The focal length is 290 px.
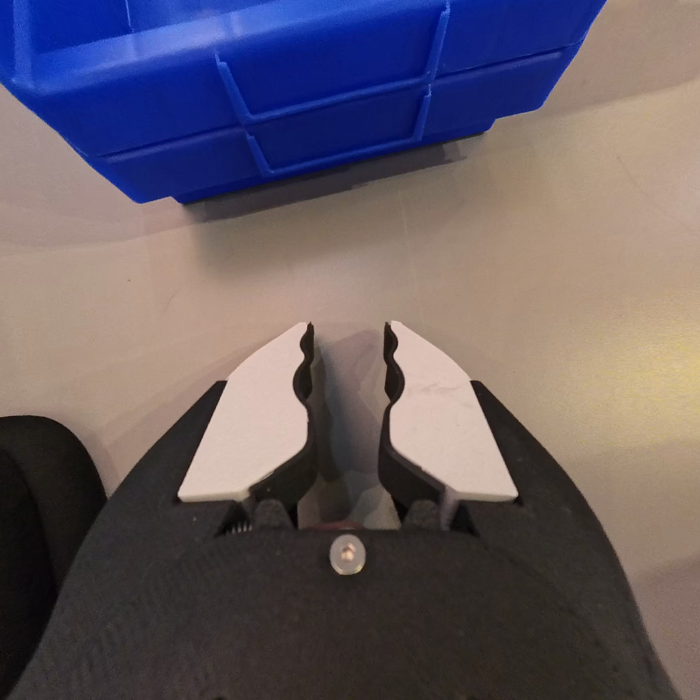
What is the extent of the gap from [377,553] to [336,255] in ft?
0.465

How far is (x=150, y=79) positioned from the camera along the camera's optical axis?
0.095 m

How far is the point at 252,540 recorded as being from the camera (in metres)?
0.051

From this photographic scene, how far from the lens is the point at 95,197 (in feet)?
0.568

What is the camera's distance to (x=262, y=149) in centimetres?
12.8

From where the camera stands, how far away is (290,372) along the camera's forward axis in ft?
0.312

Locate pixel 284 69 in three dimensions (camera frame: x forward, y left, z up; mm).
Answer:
(102, 23, 98)

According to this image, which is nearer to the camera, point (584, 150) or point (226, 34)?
point (226, 34)

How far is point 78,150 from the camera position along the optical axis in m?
0.111

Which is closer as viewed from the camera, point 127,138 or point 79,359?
point 127,138

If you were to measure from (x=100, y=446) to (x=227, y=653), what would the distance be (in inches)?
5.86

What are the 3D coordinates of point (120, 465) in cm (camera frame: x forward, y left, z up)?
(14.1, 11.1, -5.5)

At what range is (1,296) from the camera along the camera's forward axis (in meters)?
0.162

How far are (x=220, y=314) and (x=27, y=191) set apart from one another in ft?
0.479

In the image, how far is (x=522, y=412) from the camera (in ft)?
0.463

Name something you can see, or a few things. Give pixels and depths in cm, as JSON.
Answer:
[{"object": "blue plastic bin", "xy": [284, 94], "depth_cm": 11.0}]

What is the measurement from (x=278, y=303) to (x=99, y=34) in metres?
0.141

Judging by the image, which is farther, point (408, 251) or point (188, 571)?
point (408, 251)
